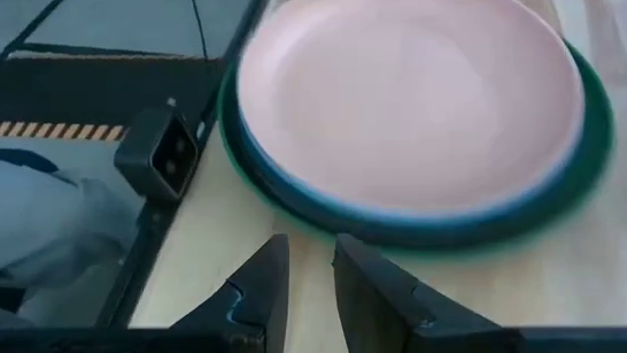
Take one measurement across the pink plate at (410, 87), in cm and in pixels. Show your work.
True size ≈ 18.9 cm
Edge pixels: (239, 101), (582, 101)
Apparent size = 582 - 239 = 343 px
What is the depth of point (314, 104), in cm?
24.2
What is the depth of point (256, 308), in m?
0.064
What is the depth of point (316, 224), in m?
0.198
